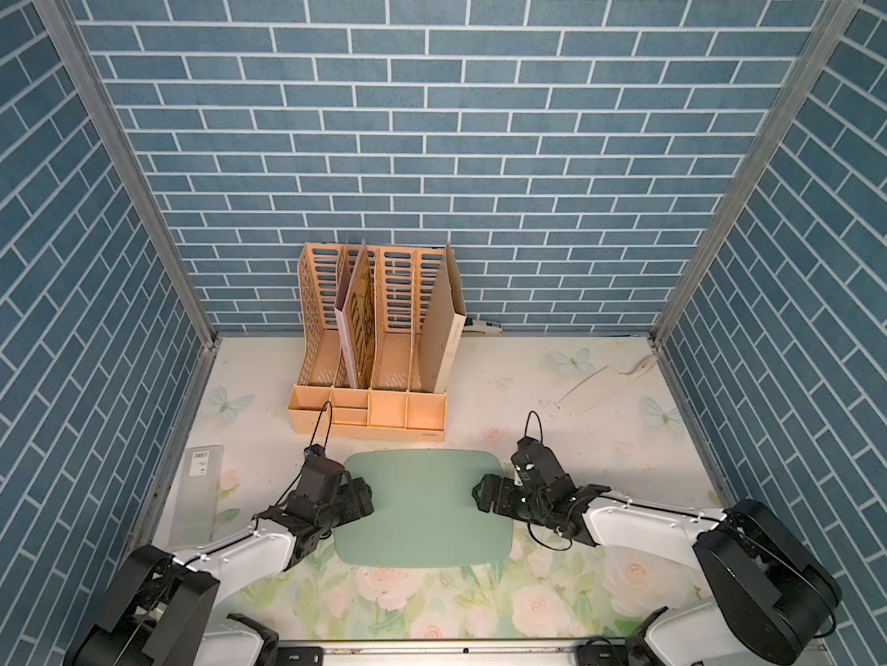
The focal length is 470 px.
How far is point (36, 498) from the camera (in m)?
0.701
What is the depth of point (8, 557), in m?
0.658
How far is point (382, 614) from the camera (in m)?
0.813
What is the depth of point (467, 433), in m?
1.049
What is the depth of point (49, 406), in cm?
72.8
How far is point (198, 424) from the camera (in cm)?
106.2
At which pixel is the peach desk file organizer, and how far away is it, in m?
(375, 345), 1.062 m
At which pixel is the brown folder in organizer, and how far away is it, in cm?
(357, 341), 95.9 cm
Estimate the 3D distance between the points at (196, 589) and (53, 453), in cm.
46.9
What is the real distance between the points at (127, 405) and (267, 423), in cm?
27.1
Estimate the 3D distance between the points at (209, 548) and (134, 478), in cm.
55.5
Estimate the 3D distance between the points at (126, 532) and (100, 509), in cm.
11.4
